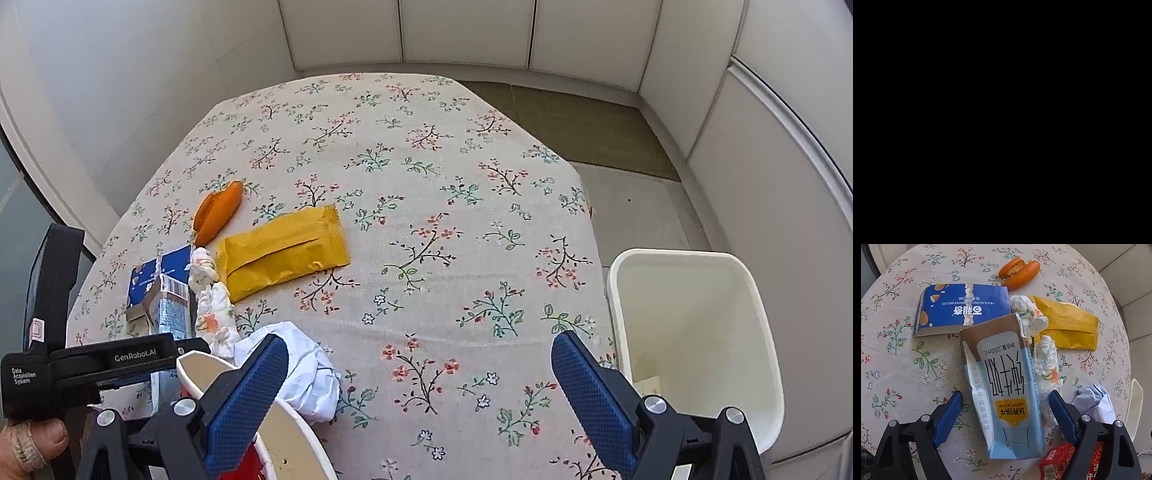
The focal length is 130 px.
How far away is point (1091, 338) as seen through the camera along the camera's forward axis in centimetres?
16.5

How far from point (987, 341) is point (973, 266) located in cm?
13.4

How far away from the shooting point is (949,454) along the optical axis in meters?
0.10

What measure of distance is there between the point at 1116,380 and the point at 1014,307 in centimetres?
25.5

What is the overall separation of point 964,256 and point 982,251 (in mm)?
35

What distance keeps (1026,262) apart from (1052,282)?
60 millimetres

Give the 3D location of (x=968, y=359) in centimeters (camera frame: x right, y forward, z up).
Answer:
(-3.1, 10.1, 0.2)

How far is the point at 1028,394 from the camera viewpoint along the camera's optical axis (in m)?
0.09

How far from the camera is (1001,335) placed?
94mm

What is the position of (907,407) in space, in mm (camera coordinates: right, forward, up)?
(-101, 96, -47)

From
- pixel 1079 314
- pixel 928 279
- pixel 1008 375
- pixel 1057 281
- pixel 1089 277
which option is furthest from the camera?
pixel 1089 277

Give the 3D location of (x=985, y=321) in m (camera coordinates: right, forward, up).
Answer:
(-0.020, 0.116, 0.039)

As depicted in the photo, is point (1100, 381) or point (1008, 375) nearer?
point (1008, 375)

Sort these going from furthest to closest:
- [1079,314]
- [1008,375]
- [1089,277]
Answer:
[1089,277] > [1079,314] > [1008,375]

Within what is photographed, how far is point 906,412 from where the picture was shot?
0.09 m

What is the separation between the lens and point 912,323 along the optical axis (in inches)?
4.35

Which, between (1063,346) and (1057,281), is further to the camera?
(1057,281)

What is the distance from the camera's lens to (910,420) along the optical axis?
0.10 metres

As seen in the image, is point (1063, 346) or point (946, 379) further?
point (1063, 346)

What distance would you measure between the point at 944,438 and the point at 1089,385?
0.648 ft

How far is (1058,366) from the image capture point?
6.06 inches

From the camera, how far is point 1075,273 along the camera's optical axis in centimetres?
20.9

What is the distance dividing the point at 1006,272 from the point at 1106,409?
0.676ft
